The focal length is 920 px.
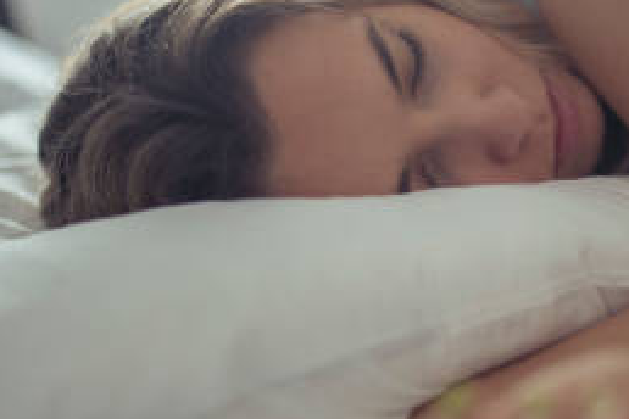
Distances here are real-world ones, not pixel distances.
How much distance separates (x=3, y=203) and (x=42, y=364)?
0.38 m

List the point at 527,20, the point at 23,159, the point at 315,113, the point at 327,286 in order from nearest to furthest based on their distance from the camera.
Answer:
1. the point at 327,286
2. the point at 315,113
3. the point at 527,20
4. the point at 23,159

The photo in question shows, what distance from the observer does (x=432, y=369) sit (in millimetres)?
513

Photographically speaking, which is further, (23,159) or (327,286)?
(23,159)

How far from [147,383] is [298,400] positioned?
0.25 ft

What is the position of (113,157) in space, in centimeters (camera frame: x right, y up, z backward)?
(-14, 4, -71)

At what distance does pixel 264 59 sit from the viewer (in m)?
0.67

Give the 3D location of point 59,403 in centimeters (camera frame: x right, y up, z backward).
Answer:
(-13, -10, -49)

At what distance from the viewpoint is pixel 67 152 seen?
2.43 ft

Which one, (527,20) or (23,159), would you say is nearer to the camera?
(527,20)

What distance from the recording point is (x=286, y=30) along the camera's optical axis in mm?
680

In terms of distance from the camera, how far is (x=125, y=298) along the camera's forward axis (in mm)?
515

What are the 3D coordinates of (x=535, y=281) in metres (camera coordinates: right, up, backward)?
(0.13, -0.04, -0.52)

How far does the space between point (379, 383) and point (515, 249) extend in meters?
0.11

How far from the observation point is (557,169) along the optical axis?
72 centimetres

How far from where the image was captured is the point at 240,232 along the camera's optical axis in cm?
55

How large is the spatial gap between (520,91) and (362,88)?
140mm

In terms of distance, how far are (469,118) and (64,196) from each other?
1.03 ft

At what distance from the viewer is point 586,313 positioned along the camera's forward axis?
0.55 m

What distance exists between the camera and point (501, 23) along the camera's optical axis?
0.76 m

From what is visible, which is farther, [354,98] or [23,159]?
[23,159]

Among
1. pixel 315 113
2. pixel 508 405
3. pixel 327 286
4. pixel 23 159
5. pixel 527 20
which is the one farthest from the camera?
pixel 23 159

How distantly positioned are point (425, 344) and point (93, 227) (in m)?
0.22
